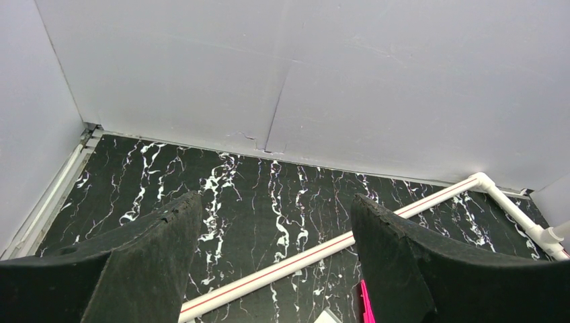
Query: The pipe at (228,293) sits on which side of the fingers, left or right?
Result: With the gripper as reference, the pipe at (228,293) sits to the left.
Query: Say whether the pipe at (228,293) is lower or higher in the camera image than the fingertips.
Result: In the camera image, the pipe at (228,293) appears lower than the fingertips.
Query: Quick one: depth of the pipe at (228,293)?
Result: In camera coordinates, the pipe at (228,293) has a depth of 44.5 cm.
